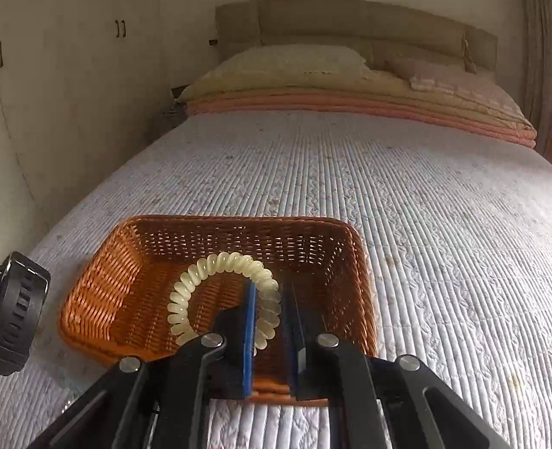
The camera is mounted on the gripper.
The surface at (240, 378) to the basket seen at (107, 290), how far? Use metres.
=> The distance is about 0.260m.
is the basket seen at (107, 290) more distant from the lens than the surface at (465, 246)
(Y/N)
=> N
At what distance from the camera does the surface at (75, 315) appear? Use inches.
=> It's 7.8in away.
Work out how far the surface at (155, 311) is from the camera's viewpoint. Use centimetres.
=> I'd say 26.2cm.
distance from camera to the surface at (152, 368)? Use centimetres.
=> It's roughly 6.8cm from the lens.
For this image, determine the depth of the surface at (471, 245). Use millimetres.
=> About 334mm.
